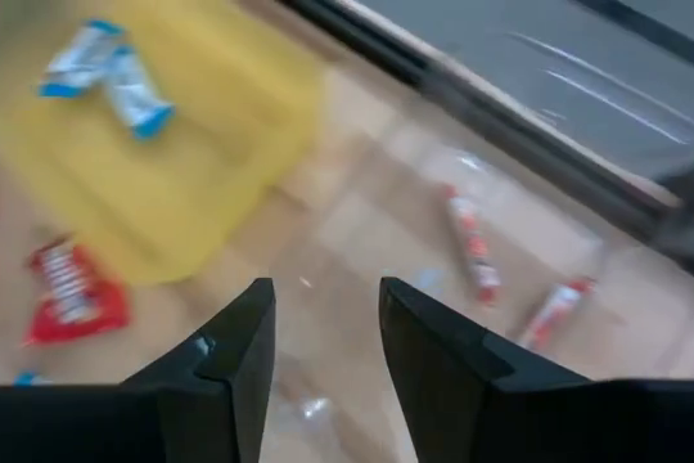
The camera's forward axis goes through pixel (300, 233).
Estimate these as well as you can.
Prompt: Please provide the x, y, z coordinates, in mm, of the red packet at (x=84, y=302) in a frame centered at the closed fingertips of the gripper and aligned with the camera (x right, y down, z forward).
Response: (-163, 34, 189)

